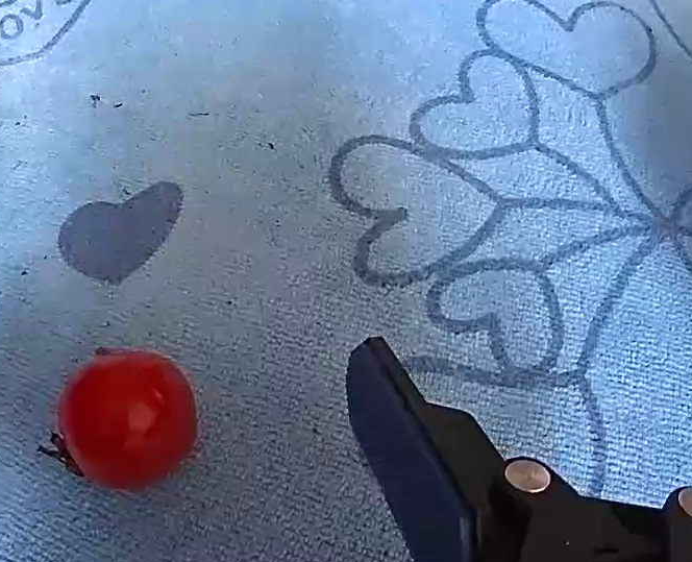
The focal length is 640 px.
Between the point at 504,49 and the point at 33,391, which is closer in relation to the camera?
the point at 33,391

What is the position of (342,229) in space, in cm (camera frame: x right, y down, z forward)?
(-0.1, -1.4, 17.3)

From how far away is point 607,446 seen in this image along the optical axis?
0.467 ft

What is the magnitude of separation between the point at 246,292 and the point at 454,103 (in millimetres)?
94

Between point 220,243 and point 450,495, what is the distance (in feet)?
0.34

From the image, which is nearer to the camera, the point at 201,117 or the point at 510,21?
the point at 201,117

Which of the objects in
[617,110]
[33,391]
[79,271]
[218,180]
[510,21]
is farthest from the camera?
[510,21]

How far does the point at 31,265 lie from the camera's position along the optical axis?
158 millimetres

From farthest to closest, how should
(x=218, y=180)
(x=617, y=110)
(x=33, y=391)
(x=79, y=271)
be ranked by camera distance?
(x=617, y=110)
(x=218, y=180)
(x=79, y=271)
(x=33, y=391)

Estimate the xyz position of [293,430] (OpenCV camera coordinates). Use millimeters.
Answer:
(-10, 33, 141)

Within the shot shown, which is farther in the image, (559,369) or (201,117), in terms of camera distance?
(201,117)

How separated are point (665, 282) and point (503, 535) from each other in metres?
0.12

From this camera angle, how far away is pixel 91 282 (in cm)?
15.8

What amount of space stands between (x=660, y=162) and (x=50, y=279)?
19.0cm

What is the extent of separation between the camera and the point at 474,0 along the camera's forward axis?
0.766 ft

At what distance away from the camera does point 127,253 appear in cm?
16.3

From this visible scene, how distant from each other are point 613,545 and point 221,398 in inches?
3.69

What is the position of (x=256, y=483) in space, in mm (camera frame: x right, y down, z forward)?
(-17, 44, 134)

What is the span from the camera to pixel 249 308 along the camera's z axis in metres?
0.16

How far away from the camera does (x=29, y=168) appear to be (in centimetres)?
17.7

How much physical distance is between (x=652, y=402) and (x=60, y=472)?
5.61 inches

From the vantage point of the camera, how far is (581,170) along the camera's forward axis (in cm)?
18.8

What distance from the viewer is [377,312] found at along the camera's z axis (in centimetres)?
15.9
